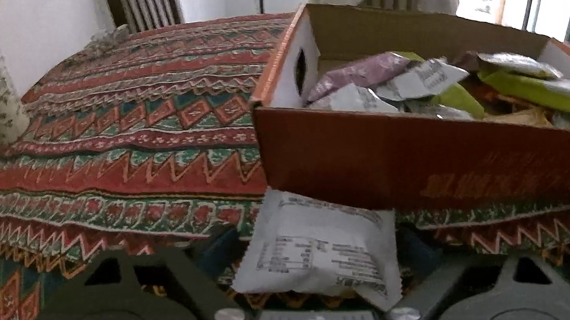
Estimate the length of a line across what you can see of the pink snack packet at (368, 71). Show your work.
Actual size ~ 7.7 cm
Edges: (311, 89), (411, 58)
Apparent size = sqrt((411 - 311)**2 + (89 - 58)**2) = 105 px
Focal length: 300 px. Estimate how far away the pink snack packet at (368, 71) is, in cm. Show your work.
Distance from the camera = focal length * actual size / apparent size = 300 * 7.7 / 105 = 22.0 cm
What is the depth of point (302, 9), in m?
0.279
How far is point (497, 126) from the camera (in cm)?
12.6
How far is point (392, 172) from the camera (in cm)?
15.1
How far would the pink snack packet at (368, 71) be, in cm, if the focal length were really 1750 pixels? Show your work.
Distance from the camera = focal length * actual size / apparent size = 1750 * 7.7 / 105 = 128.3 cm
